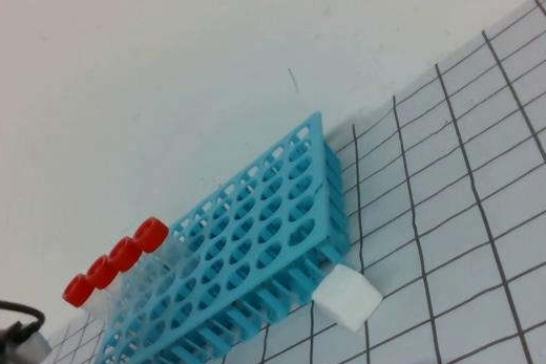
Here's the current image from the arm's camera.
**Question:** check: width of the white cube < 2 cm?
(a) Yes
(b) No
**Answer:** (b)

